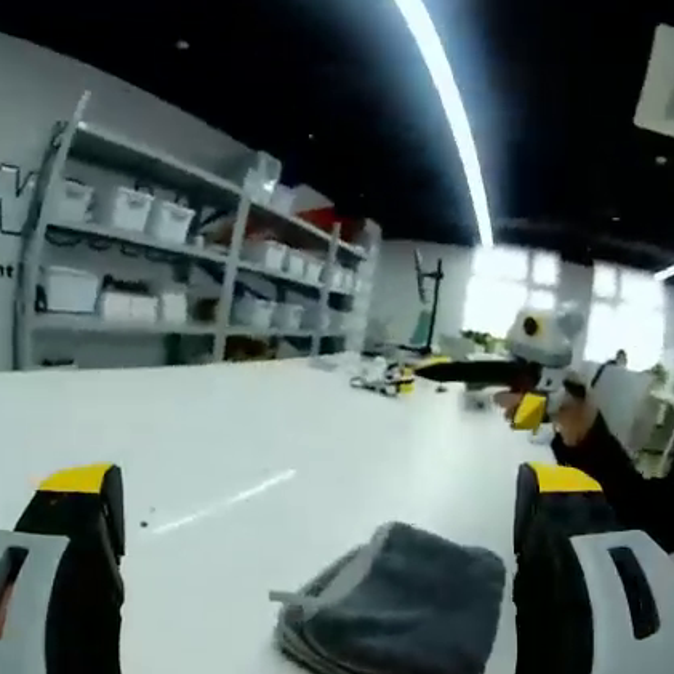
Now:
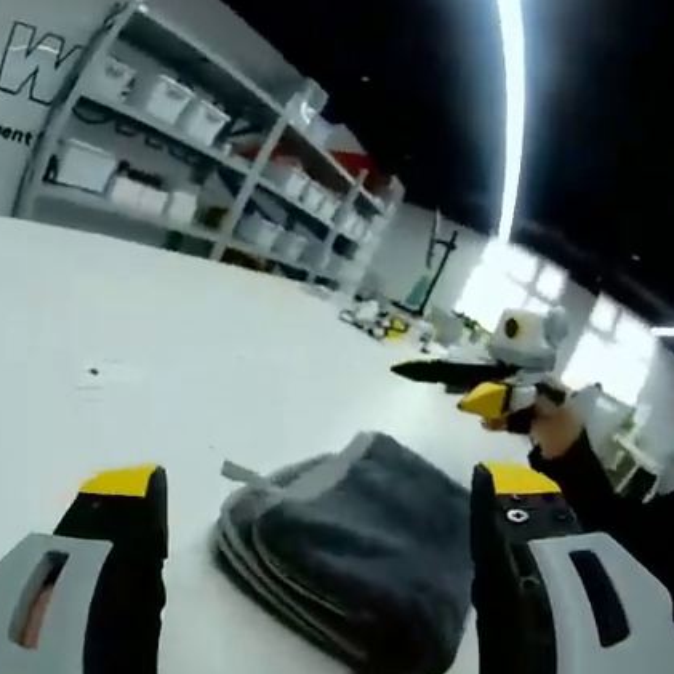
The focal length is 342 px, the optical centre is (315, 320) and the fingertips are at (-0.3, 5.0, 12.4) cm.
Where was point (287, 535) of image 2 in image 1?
[331, 631]
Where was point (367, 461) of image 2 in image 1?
[387, 552]
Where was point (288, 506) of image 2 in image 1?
[326, 612]
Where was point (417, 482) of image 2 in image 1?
[433, 560]
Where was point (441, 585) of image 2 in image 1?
[461, 641]
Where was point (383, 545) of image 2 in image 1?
[408, 622]
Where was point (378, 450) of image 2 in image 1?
[395, 540]
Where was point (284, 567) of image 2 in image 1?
[333, 653]
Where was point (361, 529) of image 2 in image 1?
[388, 614]
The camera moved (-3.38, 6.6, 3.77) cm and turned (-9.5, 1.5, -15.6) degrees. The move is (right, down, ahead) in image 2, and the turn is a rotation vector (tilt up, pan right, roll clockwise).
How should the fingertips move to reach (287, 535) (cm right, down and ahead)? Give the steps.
Match in image 1: (331, 631)
Lens distortion: too large to triangulate
Depth ≈ 15.3 cm
Right of the camera ≈ -1.5 cm
Down from the camera ≈ 11.3 cm
From the fingertips = (right, down, depth) − fingertips = (-1.5, 11.3, 15.3) − (-0.3, 5.0, 12.4) = (-1.2, 6.3, 2.9) cm
Between the fingers? no
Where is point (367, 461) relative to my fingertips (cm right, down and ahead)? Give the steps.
Match in image 1: (387, 552)
Lens distortion: large, but it has little effect on this depth
Without the rotation = (387, 552) rotated by (9.5, -1.5, 15.6) degrees = (320, 485)
Shift in x = 320 − 367 = -47 px
Pixels from centre = 320 − 315 = 5 px
Depth = (focal length × move right − pixels from centre × move ahead) / shift = (342 × (-3.38) − 5 × 3.77) / (-47) = (-1155.96 − 18.85) / (-47) = -1174.81 / (-47) = 25.0 cm
Right of the camera ≈ 4.1 cm
Down from the camera ≈ 11.2 cm
From the fingertips = (right, down, depth) − fingertips = (4.1, 11.2, 25.0) − (-0.3, 5.0, 12.4) = (4.4, 6.2, 12.6) cm
Between the fingers? no
